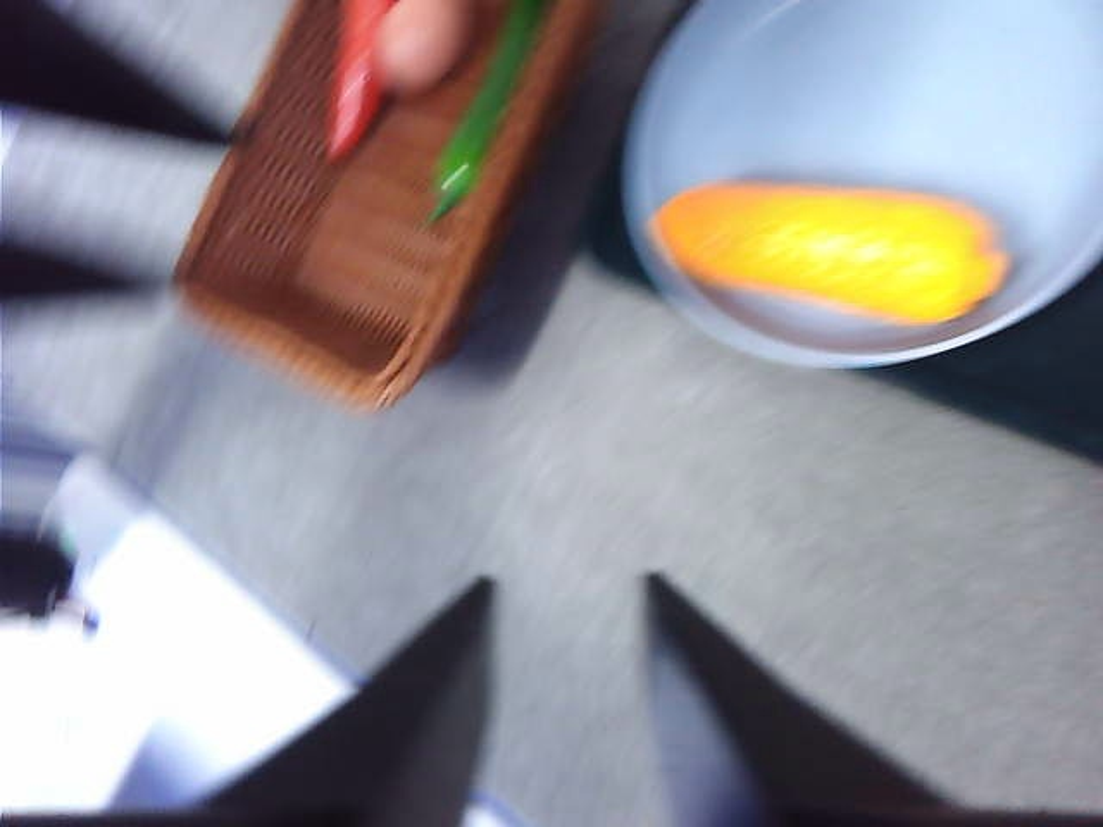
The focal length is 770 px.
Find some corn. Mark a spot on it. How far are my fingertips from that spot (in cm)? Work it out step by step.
Where the fingertips would meet: pixel (571, 597), depth ≈ 12.3 cm
Corn: pixel (890, 254), depth ≈ 28.3 cm
Forward = object depth - fingertip depth = 28.3 - 12.3 = 16.0 cm
Right of the fingertips ≈ 11.7 cm
Down from the fingertips ≈ -8.7 cm
Straight-line distance = sqrt(forward^2 + right^2 + down^2) = sqrt(16.0^2 + 11.7^2 + (-8.7)^2) = 21.6 cm
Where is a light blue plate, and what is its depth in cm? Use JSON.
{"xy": [962, 99], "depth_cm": 31.8}
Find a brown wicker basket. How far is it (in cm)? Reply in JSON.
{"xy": [316, 262], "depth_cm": 47.4}
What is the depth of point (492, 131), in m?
0.38
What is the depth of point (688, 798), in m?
0.09
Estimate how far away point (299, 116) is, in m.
0.46
